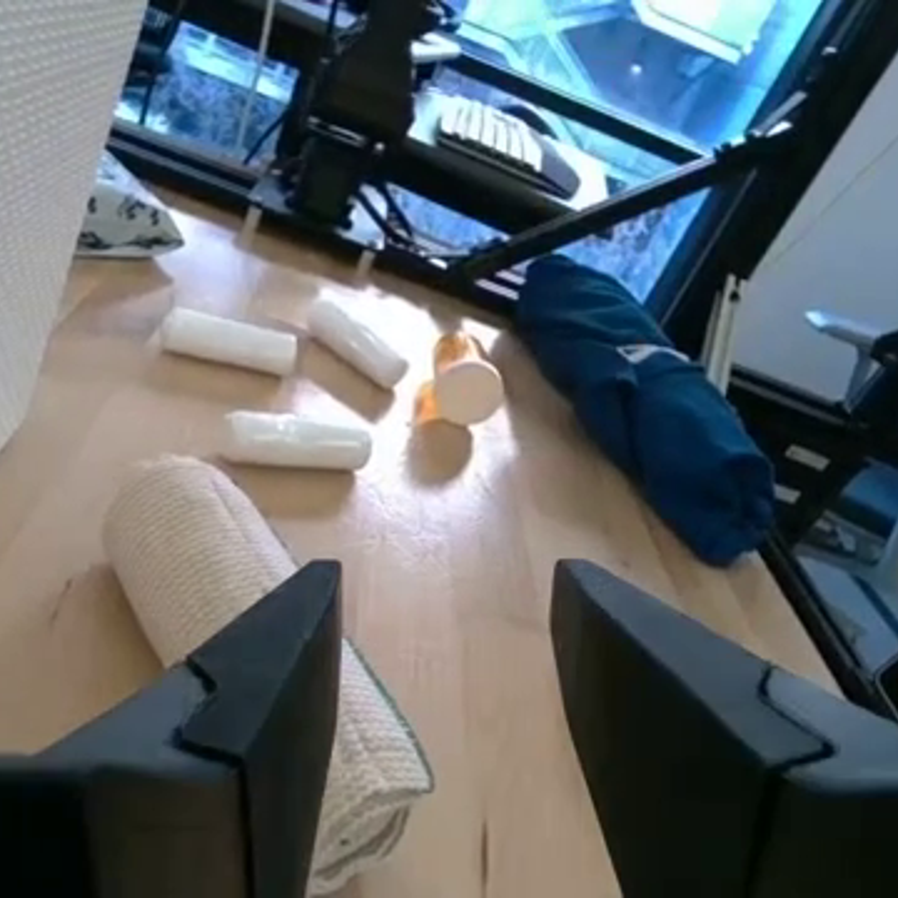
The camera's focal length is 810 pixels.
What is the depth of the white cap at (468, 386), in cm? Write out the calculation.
True span ≈ 4.6 cm
Opposite edges: (468, 357), (468, 425)
Apparent span = 425 − 357 = 68 px
Distance from the camera = focal length × true span ÷ apparent span = 810 × 4.6 ÷ 68 = 54.8 cm
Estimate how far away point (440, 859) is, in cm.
27.0
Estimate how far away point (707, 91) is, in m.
3.377
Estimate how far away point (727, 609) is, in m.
0.478
